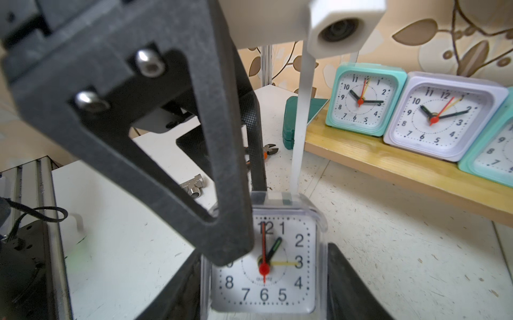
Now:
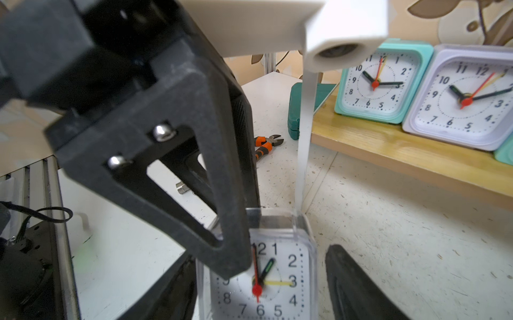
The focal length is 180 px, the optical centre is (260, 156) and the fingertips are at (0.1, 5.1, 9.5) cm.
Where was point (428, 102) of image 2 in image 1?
[404, 118]
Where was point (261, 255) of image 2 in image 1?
[268, 234]
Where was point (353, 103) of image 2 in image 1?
[342, 117]
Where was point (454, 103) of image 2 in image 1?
[425, 120]
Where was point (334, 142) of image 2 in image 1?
[325, 150]
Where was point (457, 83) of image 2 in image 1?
[426, 104]
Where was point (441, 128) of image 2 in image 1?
[415, 141]
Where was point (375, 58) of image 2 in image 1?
[360, 79]
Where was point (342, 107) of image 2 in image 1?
[332, 120]
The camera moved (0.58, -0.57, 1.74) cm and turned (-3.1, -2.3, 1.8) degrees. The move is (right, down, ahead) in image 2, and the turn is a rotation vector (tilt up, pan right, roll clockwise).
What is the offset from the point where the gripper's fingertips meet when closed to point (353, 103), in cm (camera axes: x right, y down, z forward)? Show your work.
In image 1: (342, 117)
Lens distortion: small
Corrected for the turn = (342, 117) rotated by (3.1, 2.3, -1.8) degrees = (351, 103)
Disparity in x = 351 - 353 = -2 px, too small to triangulate
Depth ≈ 17.6 cm
Right of the camera ≈ 9.1 cm
Down from the camera ≈ -4.8 cm
From the fingertips = (right, down, depth) - fingertips = (9.1, -4.8, 17.6) - (0.1, 5.1, 9.5) = (9.0, -9.9, 8.1) cm
Would closing now pinch that exact spot? no
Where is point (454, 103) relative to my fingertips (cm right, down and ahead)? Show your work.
In image 1: (425, 120)
Lens distortion: small, but non-square pixels can throw off triangulation
Depth ≈ 13.5 cm
Right of the camera ≈ 14.6 cm
Down from the camera ≈ -3.7 cm
From the fingertips = (right, down, depth) - fingertips = (14.6, -3.7, 13.5) - (0.1, 5.1, 9.5) = (14.5, -8.8, 4.0) cm
Would closing now pinch that exact spot? no
